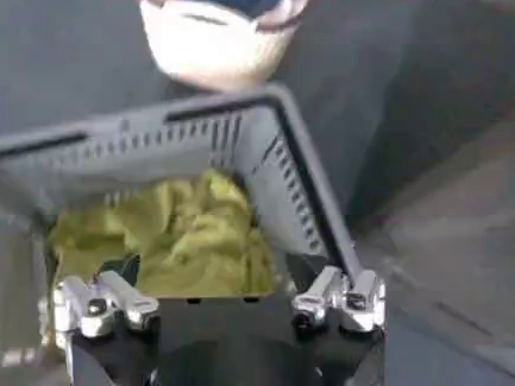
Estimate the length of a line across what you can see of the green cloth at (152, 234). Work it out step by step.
True size ~ 30.7 cm
Edges: (50, 237), (259, 232)
Size in the image = sqrt((259 - 50)**2 + (237 - 232)**2) = 209 px
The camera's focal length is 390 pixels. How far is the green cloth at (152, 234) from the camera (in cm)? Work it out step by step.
Depth = focal length * true size / size in the image = 390 * 30.7 / 209 = 57.3 cm
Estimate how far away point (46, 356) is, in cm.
49.3
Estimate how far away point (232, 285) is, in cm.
52.4
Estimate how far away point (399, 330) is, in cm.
56.0
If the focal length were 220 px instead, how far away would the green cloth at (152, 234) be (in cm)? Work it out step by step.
Depth = focal length * true size / size in the image = 220 * 30.7 / 209 = 32.3 cm
